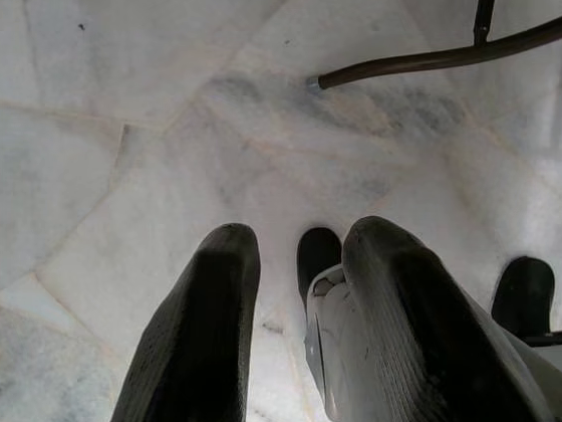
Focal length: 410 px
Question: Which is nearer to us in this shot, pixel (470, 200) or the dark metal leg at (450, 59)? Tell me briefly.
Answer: Should be the dark metal leg at (450, 59).

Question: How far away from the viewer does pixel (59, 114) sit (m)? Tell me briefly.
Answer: 0.671 metres from the camera.

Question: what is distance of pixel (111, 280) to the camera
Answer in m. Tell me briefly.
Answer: Around 0.654 metres.

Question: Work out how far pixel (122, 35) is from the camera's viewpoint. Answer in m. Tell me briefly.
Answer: That's 0.669 metres.

